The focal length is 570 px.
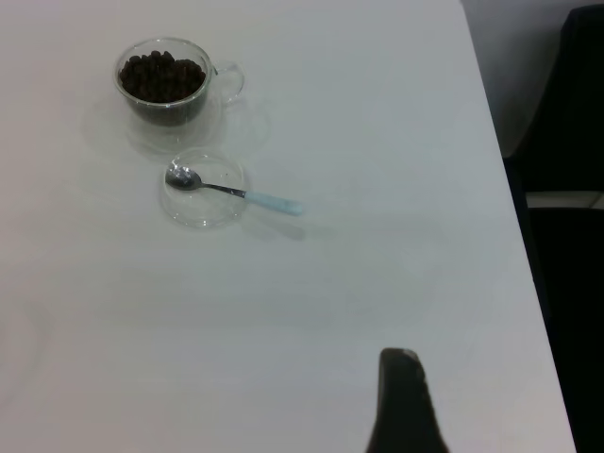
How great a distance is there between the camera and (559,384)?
1.561 feet

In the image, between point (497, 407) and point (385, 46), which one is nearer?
point (497, 407)

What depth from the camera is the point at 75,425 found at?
43.6cm

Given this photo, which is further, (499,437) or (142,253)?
(142,253)

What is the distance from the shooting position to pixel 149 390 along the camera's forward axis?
0.453 m

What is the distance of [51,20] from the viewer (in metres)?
0.653

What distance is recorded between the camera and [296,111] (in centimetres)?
60.7

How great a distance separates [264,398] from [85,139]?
0.312 metres

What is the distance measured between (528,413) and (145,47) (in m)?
0.463

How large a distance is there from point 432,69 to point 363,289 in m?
0.289

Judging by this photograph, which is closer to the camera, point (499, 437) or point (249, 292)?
point (499, 437)

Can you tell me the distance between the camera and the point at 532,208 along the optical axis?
1003 millimetres

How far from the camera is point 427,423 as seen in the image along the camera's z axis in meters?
0.096

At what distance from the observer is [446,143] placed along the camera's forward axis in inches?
23.50

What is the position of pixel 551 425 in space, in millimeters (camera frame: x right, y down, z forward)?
(201, 153, 458)

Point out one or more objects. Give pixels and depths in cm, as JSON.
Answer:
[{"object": "coffee cup", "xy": [168, 85], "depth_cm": 51.9}, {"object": "lid", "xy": [204, 192], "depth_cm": 54.9}, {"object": "spoon", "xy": [237, 193], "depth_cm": 54.8}]

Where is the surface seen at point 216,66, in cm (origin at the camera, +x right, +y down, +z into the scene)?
(-8.9, -18.2, 63.2)

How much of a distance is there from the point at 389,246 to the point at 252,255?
127 millimetres
